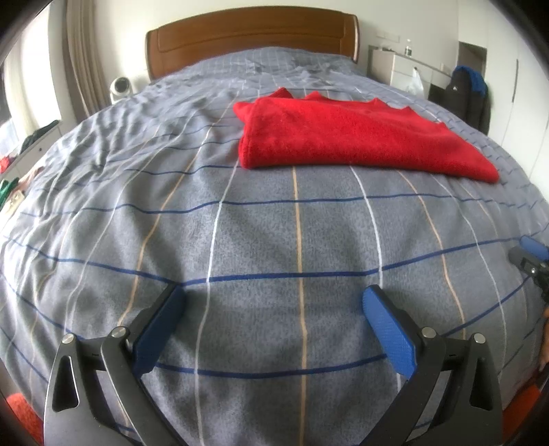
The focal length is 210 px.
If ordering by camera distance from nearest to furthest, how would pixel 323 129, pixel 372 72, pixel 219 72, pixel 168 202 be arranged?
pixel 168 202, pixel 323 129, pixel 219 72, pixel 372 72

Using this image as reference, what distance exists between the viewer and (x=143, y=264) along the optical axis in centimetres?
10.2

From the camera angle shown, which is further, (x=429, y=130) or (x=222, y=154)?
(x=429, y=130)

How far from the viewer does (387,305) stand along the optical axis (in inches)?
2.96

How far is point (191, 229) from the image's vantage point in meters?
0.118

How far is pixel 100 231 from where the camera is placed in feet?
0.388

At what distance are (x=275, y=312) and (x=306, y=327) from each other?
0.049 ft

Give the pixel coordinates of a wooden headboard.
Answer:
[250,38]

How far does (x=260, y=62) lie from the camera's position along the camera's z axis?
974mm

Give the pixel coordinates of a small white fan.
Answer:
(120,87)

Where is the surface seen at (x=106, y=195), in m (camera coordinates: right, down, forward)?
(-0.146, -0.028, 0.144)

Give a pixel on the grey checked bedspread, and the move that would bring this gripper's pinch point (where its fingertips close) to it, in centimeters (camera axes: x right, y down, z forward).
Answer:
(261, 233), offset (-0.6, -3.1, -1.5)

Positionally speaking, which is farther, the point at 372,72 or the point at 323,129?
the point at 372,72

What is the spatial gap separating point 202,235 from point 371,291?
0.091 meters

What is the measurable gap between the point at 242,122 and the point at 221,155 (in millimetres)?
97

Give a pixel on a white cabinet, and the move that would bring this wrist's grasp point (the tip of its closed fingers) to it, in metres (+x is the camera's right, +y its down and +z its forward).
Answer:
(408, 69), offset (1.014, -1.210, 0.857)

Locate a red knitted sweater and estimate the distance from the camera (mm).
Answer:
[357, 134], 164 mm

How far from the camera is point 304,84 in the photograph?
470 millimetres

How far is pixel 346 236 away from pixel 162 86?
1203mm

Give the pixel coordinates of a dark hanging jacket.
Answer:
[468, 96]

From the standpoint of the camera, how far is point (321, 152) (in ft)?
0.505

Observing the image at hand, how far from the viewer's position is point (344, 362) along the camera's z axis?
0.072 m

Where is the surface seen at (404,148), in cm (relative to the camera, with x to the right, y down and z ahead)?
(11.9, -7.1, 15.4)
